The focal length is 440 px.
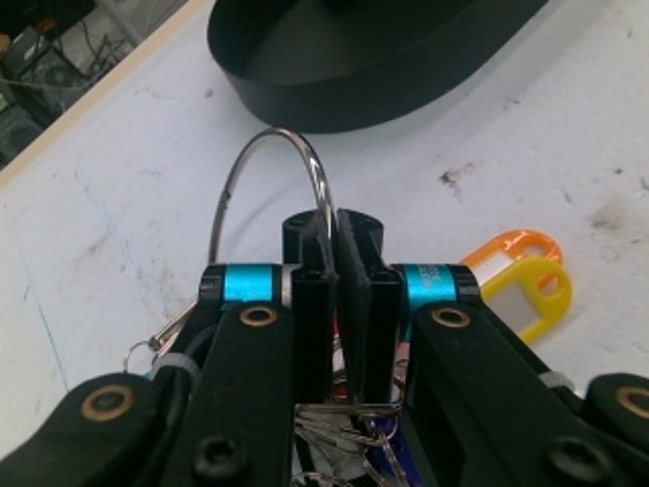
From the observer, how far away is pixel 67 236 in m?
0.239

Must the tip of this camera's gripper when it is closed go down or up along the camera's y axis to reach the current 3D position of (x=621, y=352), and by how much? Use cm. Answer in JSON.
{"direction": "down", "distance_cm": 2.1}

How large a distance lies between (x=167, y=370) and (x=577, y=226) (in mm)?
130

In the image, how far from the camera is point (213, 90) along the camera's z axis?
255 millimetres

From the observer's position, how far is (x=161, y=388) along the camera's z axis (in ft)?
0.197

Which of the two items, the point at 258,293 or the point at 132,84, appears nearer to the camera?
the point at 258,293

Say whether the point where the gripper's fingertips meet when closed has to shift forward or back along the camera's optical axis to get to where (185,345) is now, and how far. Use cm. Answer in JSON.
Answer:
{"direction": "back", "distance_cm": 4.1}

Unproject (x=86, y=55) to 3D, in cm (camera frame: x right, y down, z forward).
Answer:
(-108.6, -85.5, 191.4)

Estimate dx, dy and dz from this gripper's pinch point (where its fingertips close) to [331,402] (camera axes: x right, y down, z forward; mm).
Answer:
(1, 24, -27)

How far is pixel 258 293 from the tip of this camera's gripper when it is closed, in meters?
0.033

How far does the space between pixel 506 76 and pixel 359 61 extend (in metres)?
0.069

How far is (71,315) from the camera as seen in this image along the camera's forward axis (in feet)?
0.675

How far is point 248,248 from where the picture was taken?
18.6 centimetres

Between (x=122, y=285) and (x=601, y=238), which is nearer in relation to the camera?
(x=601, y=238)

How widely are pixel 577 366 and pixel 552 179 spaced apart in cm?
6.2

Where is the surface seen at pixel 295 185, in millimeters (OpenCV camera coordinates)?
(-13, -25, 194)

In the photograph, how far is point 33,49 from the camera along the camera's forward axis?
1.310m

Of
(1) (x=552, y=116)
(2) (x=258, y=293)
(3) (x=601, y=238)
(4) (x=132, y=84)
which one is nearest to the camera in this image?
(2) (x=258, y=293)

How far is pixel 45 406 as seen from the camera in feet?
0.599

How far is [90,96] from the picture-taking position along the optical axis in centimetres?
33.1

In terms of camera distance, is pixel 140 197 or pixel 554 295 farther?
pixel 140 197

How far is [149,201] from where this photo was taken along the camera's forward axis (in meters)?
0.227

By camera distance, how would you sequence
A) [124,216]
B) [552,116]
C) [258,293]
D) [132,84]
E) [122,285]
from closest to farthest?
[258,293] → [552,116] → [122,285] → [124,216] → [132,84]

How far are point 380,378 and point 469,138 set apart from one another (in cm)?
11.8

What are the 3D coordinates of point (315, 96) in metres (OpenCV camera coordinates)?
(-0.004, -0.060, 0.181)

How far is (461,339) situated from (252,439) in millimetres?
36

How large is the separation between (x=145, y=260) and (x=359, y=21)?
0.546 feet
